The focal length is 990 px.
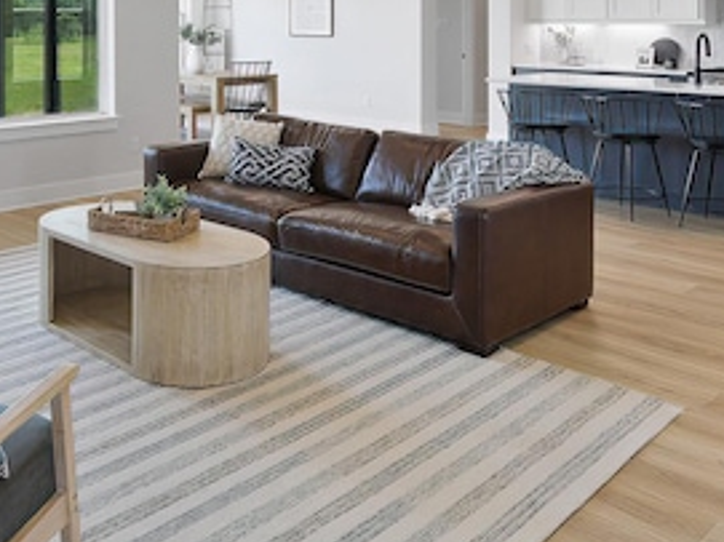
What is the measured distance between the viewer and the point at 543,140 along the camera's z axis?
832 cm

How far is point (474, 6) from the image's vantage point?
12.5 metres

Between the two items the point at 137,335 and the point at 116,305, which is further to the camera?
the point at 116,305

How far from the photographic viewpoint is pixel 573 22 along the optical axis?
416 inches

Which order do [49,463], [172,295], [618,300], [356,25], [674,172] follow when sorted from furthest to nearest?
[356,25] → [674,172] → [618,300] → [172,295] → [49,463]

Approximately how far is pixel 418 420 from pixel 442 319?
874 millimetres

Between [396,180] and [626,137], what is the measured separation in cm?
290

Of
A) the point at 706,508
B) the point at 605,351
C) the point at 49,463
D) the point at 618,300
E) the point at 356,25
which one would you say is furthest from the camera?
the point at 356,25

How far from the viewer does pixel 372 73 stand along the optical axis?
11955mm

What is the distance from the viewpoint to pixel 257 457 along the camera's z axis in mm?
3176

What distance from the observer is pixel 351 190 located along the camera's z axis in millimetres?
5519

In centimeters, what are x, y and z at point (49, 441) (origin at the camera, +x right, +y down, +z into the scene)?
(-71, 39, 218)

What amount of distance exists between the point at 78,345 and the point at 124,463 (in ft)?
3.97

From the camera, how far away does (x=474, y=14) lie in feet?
41.2

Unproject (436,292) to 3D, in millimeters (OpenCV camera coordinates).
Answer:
(306, 92, 4388)

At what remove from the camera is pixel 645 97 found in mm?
7577

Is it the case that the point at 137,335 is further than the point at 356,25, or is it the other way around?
the point at 356,25

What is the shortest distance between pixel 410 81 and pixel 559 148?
374 centimetres

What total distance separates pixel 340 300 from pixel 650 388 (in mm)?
1459

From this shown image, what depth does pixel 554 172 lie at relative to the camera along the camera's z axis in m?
4.81

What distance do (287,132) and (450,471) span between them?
3.12m

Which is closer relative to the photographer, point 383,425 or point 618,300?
point 383,425

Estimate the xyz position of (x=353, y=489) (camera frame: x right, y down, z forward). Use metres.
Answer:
(-0.03, 0.65, 3.00)
